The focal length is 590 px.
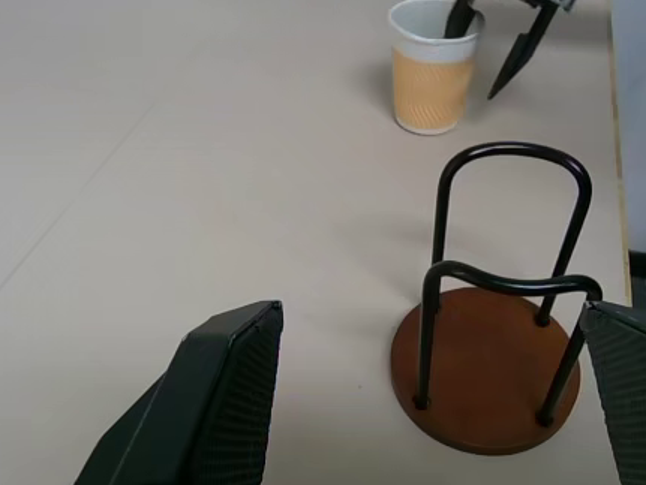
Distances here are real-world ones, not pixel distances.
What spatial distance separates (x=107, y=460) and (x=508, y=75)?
42.8cm

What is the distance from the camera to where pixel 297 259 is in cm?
39.0

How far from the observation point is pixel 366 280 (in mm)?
373

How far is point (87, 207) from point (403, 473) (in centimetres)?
30.2

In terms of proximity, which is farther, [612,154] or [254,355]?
[612,154]

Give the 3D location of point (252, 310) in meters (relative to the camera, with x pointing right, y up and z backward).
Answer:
(-0.011, -0.011, -0.094)

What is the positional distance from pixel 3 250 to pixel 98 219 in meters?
0.07

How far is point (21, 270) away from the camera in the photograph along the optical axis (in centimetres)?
41.1

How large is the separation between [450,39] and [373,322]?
0.746ft

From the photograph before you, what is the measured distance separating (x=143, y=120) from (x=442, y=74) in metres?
0.26

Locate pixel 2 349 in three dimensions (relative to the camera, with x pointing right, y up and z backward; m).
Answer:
(-0.195, -0.066, -0.369)

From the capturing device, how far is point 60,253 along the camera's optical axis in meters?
0.42

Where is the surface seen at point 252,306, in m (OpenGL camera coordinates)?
(-0.011, -0.011, -0.098)

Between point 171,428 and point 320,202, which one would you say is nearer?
point 171,428

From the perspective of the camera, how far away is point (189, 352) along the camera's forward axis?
7.8cm

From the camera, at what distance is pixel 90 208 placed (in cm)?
44.7

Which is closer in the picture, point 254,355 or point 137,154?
point 254,355

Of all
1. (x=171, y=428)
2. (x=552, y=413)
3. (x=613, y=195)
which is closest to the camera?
(x=171, y=428)

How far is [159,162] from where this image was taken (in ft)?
1.56

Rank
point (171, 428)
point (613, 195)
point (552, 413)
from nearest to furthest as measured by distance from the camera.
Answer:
point (171, 428), point (552, 413), point (613, 195)

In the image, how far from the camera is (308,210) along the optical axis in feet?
1.38

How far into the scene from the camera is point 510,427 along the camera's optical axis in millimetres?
291

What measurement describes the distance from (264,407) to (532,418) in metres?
0.25
